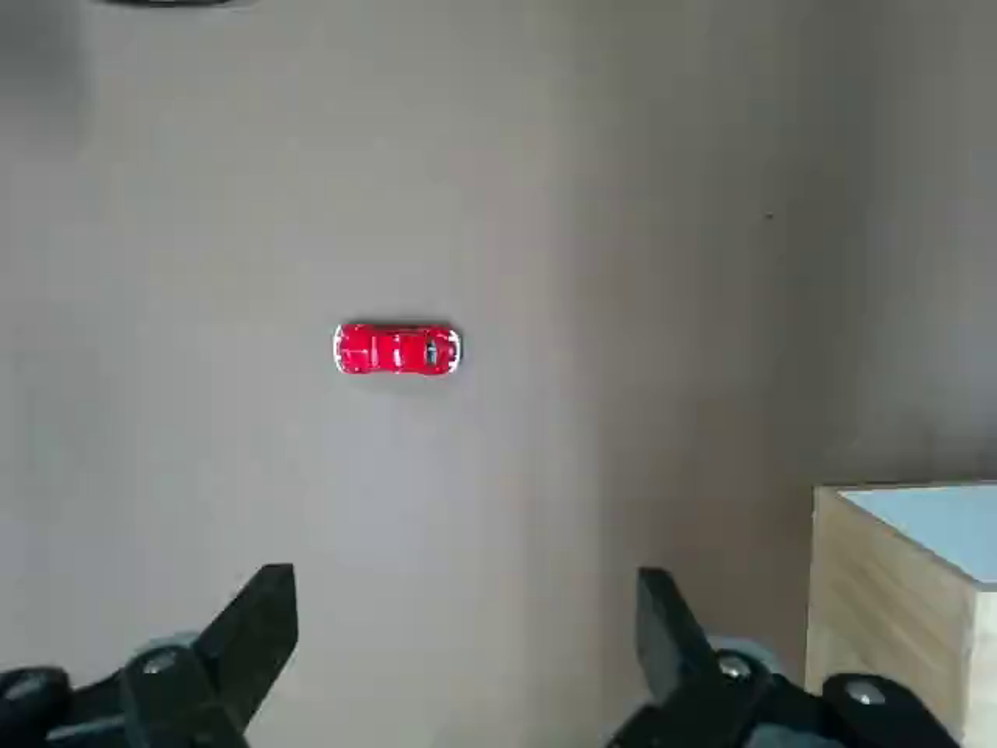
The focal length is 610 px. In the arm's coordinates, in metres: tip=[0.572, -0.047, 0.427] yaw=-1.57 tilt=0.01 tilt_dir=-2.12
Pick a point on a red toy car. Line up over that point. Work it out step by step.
Red toy car: pixel (365, 349)
Where the gripper would land: (496, 376)
Error right in the picture ~ -0.119 m
Error up in the picture ~ 0.028 m
Picture right, in the arm's axes = (cos(yaw), sin(yaw)) = (cos(-1.57), sin(-1.57)) = (0.001, -1.000)
Picture up, in the arm's axes = (-sin(yaw), cos(yaw)) = (1.000, 0.001)
Move = error right * picture right + error up * picture up = -0.119 * (0.001, -1.000) + 0.028 * (1.000, 0.001) = (0.028, 0.119) m
New position = tip + move = (0.572, -0.047) + (0.028, 0.119) = (0.600, 0.072) m
Length of the move = sqrt(0.028**2 + 0.119**2) = 0.122 m
Lined up before moving (within 0.02 m)? 0.122 >= 0.02, so no
